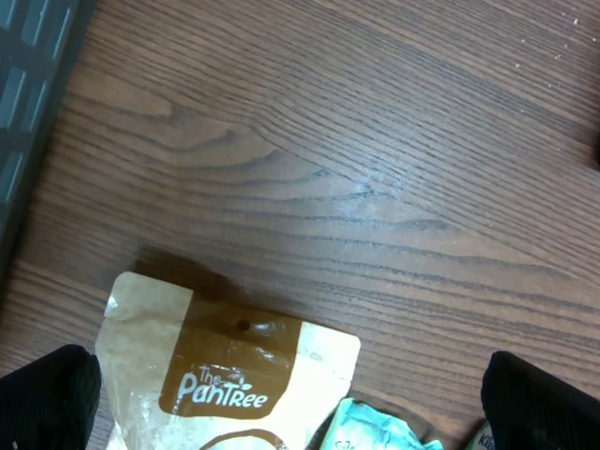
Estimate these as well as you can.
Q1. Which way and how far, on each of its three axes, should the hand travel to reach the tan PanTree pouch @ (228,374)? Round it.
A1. 3 cm to the left / 10 cm down / 10 cm forward

